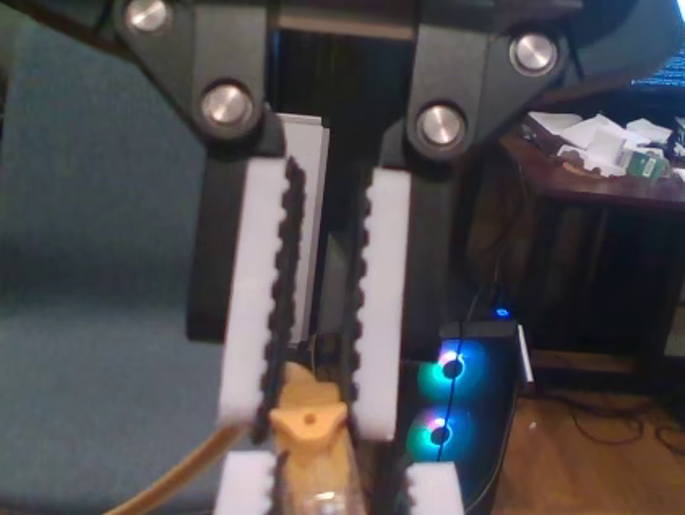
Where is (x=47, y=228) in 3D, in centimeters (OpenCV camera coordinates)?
(-44.3, -4.4, 150.4)

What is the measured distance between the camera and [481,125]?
0.490 feet

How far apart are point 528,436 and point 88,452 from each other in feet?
4.06

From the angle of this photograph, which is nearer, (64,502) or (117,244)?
(64,502)

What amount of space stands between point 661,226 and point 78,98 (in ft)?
4.84

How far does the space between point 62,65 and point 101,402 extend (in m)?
0.49

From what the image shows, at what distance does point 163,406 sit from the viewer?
1338 millimetres

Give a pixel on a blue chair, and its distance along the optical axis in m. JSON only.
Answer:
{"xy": [70, 307], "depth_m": 1.530}

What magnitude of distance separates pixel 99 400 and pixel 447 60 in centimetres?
126.1

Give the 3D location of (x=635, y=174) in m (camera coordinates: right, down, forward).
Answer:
(0.520, -0.147, 1.753)

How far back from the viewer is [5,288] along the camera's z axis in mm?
1528

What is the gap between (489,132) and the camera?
0.15 metres

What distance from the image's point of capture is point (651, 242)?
2.39 m

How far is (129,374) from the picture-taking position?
1406 millimetres

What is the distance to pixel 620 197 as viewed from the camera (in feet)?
5.41

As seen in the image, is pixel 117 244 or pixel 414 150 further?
pixel 117 244

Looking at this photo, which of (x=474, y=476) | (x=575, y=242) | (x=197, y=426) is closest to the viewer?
(x=197, y=426)

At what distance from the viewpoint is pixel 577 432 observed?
2.26m

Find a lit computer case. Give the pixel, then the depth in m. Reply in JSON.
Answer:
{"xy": [450, 393], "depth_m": 1.744}
